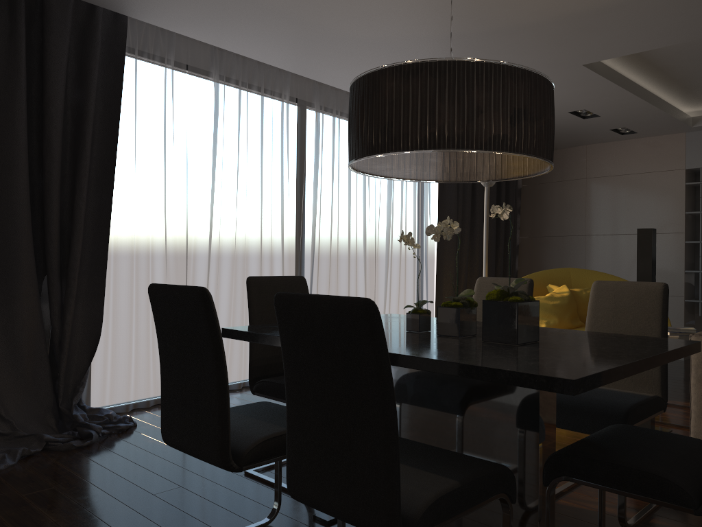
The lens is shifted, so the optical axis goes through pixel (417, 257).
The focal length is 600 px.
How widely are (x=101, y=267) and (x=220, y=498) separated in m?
1.89

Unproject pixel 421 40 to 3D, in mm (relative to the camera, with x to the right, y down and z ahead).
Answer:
(27, -1425, 3958)

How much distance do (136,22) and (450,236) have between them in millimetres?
3204

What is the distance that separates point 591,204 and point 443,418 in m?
5.53

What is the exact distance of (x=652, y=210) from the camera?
22.4 ft

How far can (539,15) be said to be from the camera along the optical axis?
3542mm

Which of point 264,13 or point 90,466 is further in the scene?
point 264,13

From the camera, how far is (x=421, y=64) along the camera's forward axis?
6.59 feet

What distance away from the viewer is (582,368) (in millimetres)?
1650

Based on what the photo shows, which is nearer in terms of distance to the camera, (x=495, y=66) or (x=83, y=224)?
(x=495, y=66)

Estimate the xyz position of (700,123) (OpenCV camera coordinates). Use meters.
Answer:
(2.96, -1.40, 6.31)

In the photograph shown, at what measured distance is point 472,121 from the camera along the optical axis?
1.99 metres

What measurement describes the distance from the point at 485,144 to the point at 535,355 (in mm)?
703

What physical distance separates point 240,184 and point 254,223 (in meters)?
0.34

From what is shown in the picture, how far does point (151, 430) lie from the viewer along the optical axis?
368 centimetres

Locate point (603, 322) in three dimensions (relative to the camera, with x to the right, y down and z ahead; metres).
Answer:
(0.89, 0.31, 2.89)

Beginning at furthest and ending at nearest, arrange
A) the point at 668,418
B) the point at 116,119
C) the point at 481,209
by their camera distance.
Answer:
the point at 481,209 > the point at 668,418 > the point at 116,119

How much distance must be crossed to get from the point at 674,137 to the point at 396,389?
215 inches

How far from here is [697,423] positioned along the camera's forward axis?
11.1 feet

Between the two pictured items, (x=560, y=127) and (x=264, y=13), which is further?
(x=560, y=127)

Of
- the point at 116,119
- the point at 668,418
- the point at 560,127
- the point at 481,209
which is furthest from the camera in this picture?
the point at 481,209

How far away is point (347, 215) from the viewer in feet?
19.2

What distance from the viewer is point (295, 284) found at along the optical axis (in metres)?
3.19
